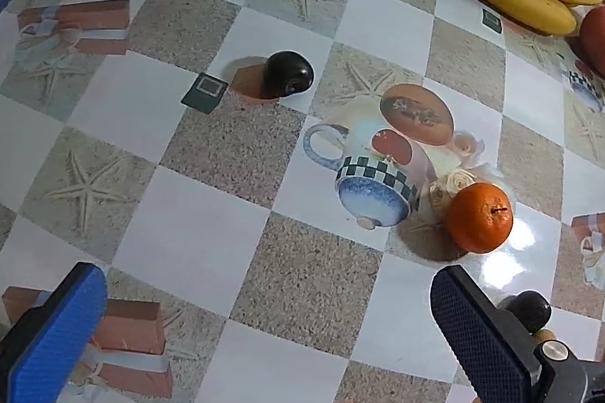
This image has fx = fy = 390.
For someone standing behind the camera and looking the same way, is the orange at (479,215) to their right or left?
=> right
Which piece, right or left, would the glossy dark fruit at (288,74) land in if the picture were sliced top to bottom at a point between the orange at (479,215) and the glossy dark fruit at (288,74)?
=> left
